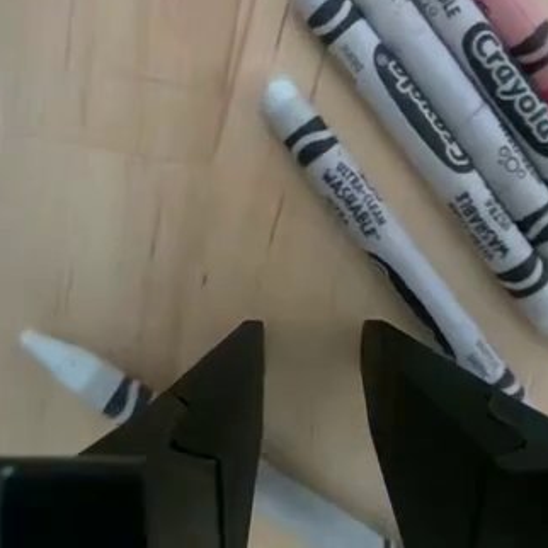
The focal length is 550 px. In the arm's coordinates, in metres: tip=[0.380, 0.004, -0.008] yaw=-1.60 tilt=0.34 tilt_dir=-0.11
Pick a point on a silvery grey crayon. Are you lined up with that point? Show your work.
Silvery grey crayon: at (373, 227)
Going straight down, the gripper lands at: (320, 337)
Error right in the picture ≈ 0.008 m
Error up in the picture ≈ 0.022 m
Picture right, in the arm's axes = (cos(yaw), sin(yaw)) = (cos(-1.60), sin(-1.60)) = (-0.029, -1.000)
Picture up, in the arm's axes = (-sin(yaw), cos(yaw)) = (1.000, -0.029)
Move = error right × picture right + error up × picture up = 0.008 × (-0.029, -1.000) + 0.022 × (1.000, -0.029) = (0.022, -0.009) m
New position = tip + move = (0.380, 0.004) + (0.022, -0.009) = (0.402, -0.005) m
Distance to move = √(0.022² + (-0.009)²) = 0.024 m
Lined up (within 0.02 m)? 0.024 ≥ 0.02, so no
